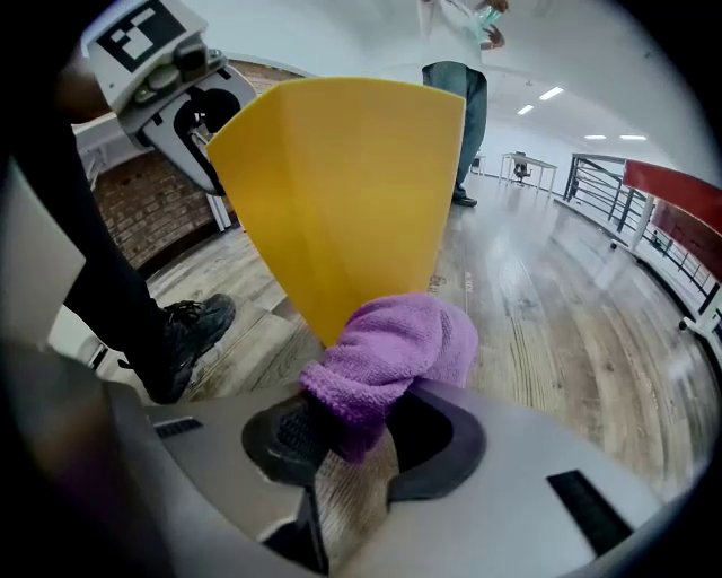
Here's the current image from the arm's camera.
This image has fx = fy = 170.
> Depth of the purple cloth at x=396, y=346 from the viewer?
3.1 in
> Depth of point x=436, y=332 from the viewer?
3.2 in
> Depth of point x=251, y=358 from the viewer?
10.6 in
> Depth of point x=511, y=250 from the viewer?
20.1 in
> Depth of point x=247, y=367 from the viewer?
10.0 in
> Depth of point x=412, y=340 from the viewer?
3.2 in
